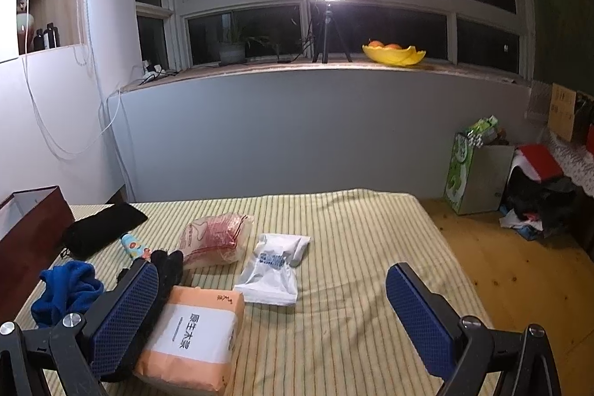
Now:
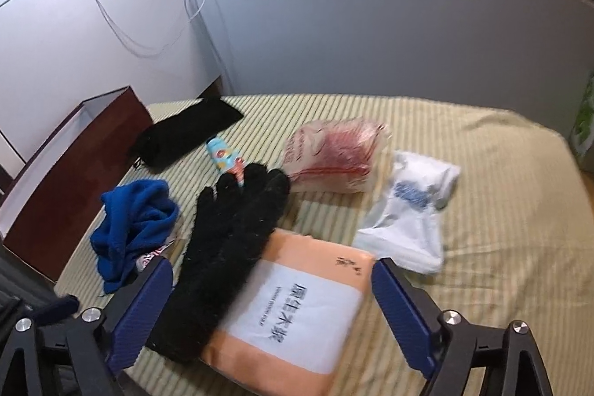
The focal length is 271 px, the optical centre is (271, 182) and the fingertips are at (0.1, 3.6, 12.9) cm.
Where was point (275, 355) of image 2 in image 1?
[184, 356]
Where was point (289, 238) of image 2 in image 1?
[185, 289]
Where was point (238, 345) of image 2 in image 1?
[159, 355]
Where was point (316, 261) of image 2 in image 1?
[204, 300]
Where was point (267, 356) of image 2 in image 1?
[180, 358]
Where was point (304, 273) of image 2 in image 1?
[196, 307]
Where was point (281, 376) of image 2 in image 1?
[191, 369]
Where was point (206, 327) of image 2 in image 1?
[136, 343]
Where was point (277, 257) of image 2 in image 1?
[178, 301]
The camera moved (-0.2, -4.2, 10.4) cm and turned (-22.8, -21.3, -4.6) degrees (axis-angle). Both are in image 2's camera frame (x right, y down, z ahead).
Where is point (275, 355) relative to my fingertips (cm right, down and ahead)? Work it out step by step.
In image 1: (184, 356)
Lens distortion: too large to triangulate
Depth ≈ 13.1 cm
Right of the camera ≈ 0.2 cm
Down from the camera ≈ 9.8 cm
From the fingertips = (right, down, depth) - fingertips = (0.2, 9.8, 13.1) - (0.1, 3.6, 12.9) = (0.1, 6.2, 0.2) cm
Between the fingers? no
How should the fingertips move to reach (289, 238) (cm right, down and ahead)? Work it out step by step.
In image 1: (185, 289)
Lens distortion: too large to triangulate
Depth ≈ 18.2 cm
Right of the camera = (x - centre x) * depth / focal length = (289 - 271) * 18.2 / 271 = 1.2 cm
Down from the camera = (y - centre y) * depth / focal length = (238 - 182) * 18.2 / 271 = 3.8 cm
From the fingertips = (right, down, depth) - fingertips = (1.2, 3.8, 18.2) - (0.1, 3.6, 12.9) = (1.1, 0.2, 5.3) cm
Between the fingers? no
